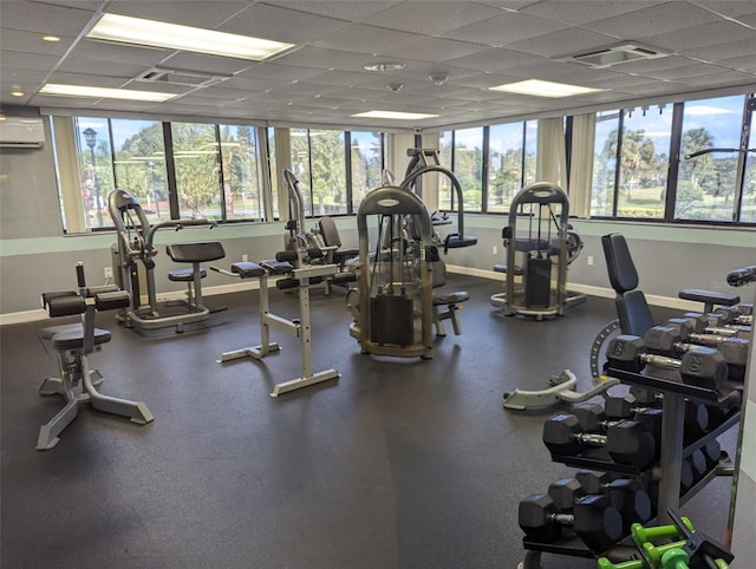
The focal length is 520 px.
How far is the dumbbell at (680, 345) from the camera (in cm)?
161.9
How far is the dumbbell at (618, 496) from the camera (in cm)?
180.9
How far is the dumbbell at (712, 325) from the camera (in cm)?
180.9
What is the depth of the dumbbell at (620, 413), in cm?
192.8
